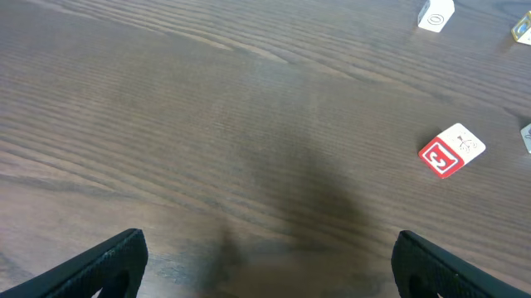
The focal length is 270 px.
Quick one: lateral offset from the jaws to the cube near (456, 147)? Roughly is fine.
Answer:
150 mm to the right
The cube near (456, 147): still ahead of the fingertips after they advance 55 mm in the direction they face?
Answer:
yes
